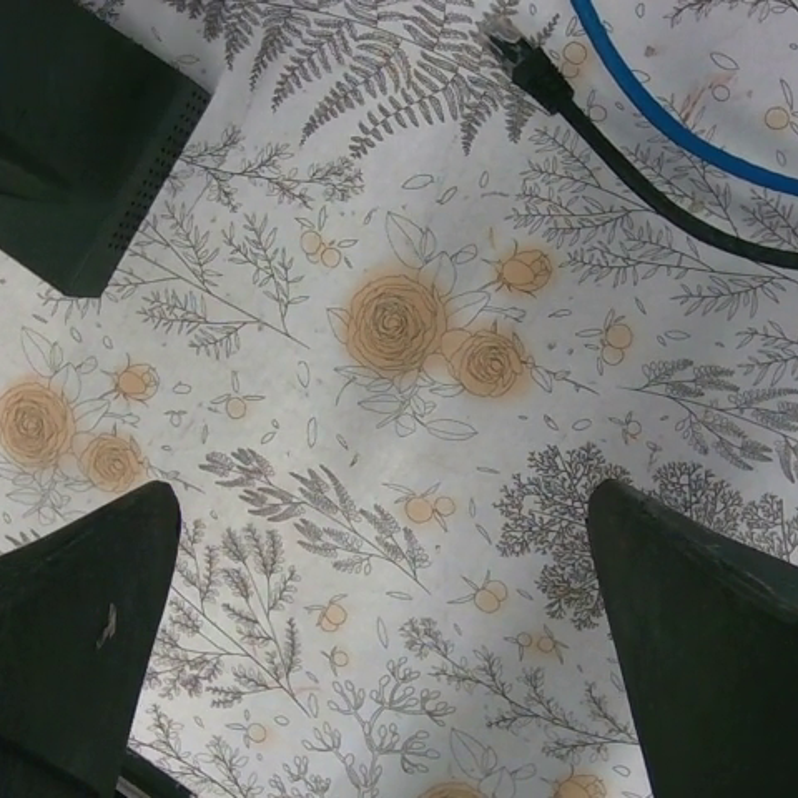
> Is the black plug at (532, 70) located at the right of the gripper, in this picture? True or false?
true
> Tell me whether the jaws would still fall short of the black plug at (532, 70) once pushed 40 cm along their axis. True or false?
false
